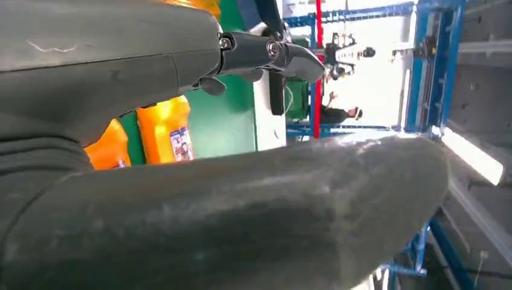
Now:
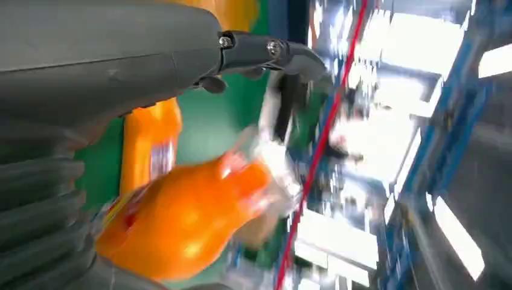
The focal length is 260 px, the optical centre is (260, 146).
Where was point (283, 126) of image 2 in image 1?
[278, 96]
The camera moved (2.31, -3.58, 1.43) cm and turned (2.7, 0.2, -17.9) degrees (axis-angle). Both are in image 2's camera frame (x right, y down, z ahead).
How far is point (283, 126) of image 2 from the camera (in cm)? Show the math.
Same point in image 1: (278, 96)
Lens distortion: small
Corrected for the turn = (278, 96) rotated by (-2.7, -0.2, 17.9) degrees = (289, 116)
Shift in y = 116 - 126 = -10 px
Pixels from centre = 116 - 146 = -30 px
Depth = (focal length · move down - pixels from centre · move ahead) / shift = (260 · (-3.58) - (-30) · 1.43) / (-10) = (-930.8 - (-42.9)) / (-10) = -887.9 / (-10) = 88.8 cm
